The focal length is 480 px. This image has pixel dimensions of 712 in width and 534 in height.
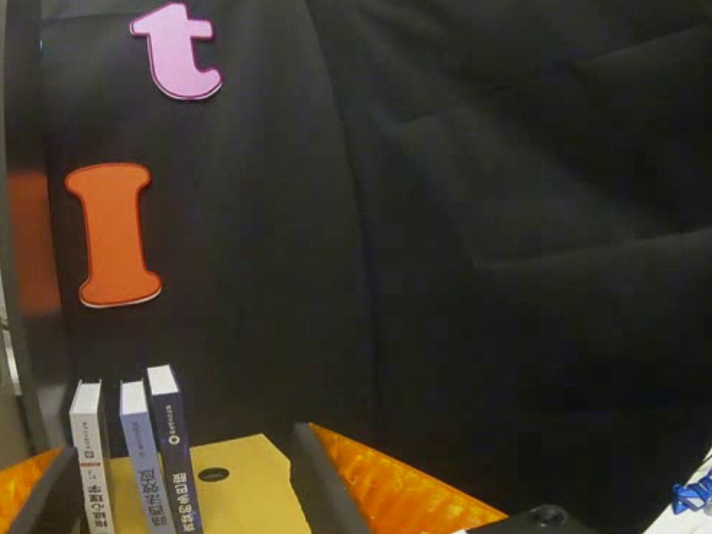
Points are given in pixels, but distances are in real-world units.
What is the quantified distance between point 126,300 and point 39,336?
1.371ft

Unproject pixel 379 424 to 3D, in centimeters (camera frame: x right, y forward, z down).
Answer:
(8.0, 104.6, 41.2)

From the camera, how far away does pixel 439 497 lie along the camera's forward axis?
10.7cm

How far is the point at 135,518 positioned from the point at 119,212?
633mm

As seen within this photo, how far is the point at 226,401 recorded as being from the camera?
0.905 metres

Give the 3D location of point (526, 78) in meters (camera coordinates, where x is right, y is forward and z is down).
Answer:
(0.362, 0.794, -0.383)

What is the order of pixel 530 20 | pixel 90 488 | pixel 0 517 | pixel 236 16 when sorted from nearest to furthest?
pixel 0 517 < pixel 90 488 < pixel 530 20 < pixel 236 16

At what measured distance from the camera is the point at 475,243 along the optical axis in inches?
36.06

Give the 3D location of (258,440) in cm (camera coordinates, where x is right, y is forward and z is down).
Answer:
(-17.9, 90.3, 41.5)

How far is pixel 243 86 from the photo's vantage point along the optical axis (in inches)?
36.71

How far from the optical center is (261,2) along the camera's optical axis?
97.1 centimetres

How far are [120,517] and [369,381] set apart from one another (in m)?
0.638

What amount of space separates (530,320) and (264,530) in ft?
2.012

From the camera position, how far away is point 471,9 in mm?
830

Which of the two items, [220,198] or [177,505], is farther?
[220,198]

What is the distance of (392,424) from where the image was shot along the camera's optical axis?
102.6cm

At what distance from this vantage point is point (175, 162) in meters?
0.851

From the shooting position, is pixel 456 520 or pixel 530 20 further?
pixel 530 20

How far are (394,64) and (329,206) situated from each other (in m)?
0.408

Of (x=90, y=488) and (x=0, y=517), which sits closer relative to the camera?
(x=0, y=517)

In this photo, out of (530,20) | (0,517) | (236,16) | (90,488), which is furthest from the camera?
(236,16)

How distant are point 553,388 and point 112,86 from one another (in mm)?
1108

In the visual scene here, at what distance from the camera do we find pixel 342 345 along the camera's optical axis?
1.023 meters
